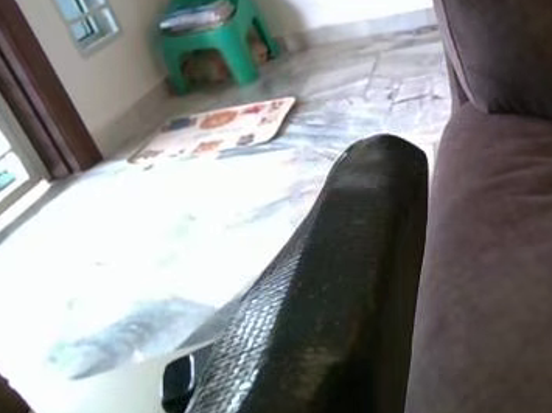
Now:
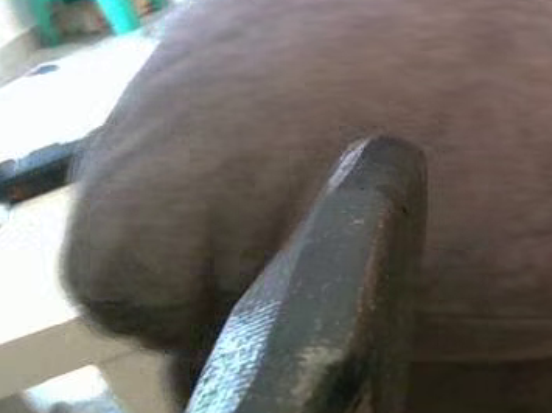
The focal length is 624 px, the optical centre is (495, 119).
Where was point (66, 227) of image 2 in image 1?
out of view
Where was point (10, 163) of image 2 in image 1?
[186, 365]
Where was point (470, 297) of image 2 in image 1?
out of view
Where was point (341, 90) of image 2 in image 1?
out of view
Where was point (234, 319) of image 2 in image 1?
on the gripper
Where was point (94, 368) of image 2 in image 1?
out of view
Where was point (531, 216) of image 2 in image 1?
out of view
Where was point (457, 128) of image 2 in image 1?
out of view
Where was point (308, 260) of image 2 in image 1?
on the gripper
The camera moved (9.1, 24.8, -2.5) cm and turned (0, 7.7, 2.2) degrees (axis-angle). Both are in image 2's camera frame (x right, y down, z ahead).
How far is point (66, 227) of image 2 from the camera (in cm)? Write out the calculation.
In image 1: out of view, so can't triangulate
Depth ≈ 20.3 cm
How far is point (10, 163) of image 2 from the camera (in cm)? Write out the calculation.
In image 1: (186, 365)
Lens distortion: too large to triangulate
Depth ≈ 67.4 cm
